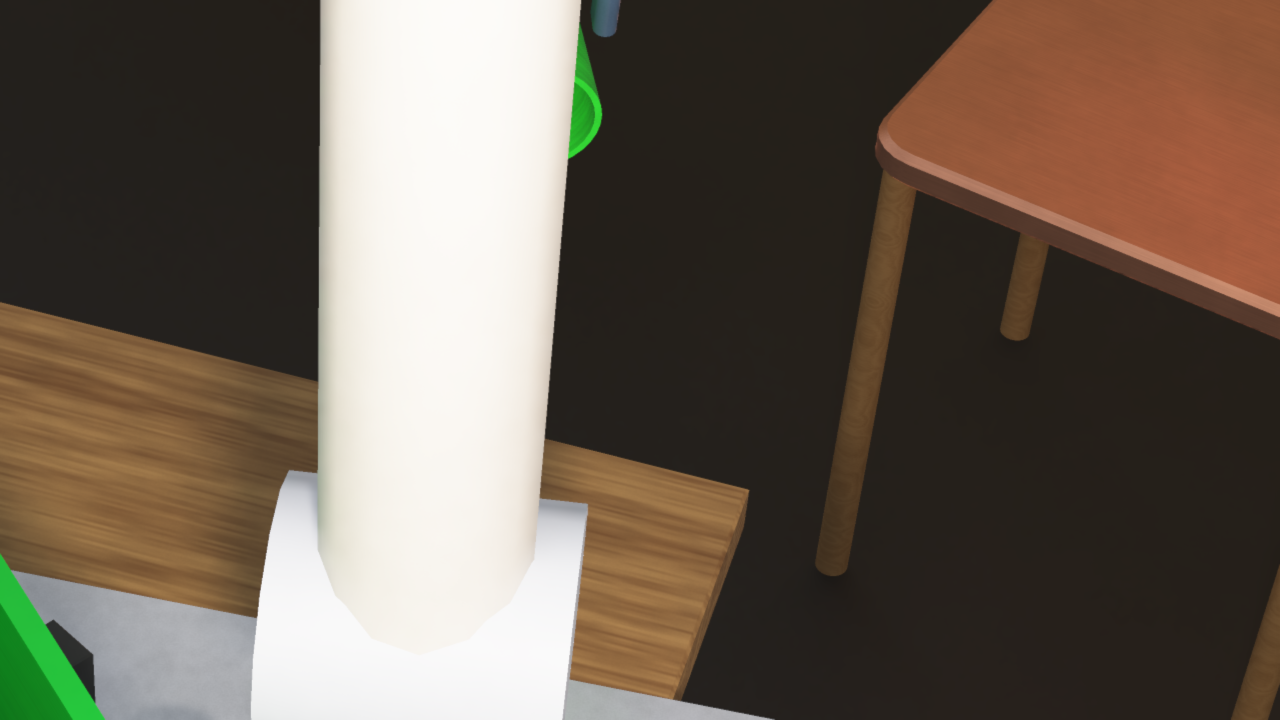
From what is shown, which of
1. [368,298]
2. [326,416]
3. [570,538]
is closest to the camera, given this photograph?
[368,298]

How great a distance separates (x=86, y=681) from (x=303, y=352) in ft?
4.768

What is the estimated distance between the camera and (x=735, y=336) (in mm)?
2861

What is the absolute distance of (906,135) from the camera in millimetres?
2346

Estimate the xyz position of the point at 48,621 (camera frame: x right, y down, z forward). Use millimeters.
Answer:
(-272, 120, 1407)

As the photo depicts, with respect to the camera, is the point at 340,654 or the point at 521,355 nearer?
the point at 521,355

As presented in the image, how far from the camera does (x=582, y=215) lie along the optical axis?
9.769ft

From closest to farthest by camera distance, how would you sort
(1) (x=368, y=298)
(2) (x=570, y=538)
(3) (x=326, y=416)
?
(1) (x=368, y=298) < (3) (x=326, y=416) < (2) (x=570, y=538)

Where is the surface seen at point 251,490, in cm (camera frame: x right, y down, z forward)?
(-18.8, 6.3, 148.3)

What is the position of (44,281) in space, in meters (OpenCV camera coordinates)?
(-0.552, -0.073, 2.836)

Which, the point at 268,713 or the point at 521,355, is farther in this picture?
the point at 268,713

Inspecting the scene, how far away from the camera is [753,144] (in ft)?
10.129

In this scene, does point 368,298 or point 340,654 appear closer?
point 368,298

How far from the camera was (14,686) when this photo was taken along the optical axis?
1.201 metres

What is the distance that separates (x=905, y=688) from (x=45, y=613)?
4.082 feet

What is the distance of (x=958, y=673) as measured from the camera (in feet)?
8.397

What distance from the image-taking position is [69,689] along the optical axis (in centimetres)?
115.1

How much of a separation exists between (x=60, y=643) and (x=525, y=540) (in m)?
0.296

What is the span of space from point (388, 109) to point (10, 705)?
372mm

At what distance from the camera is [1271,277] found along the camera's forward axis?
225.3 centimetres

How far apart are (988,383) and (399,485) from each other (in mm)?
1799

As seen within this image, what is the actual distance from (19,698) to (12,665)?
0.049 ft

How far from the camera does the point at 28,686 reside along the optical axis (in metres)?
1.182
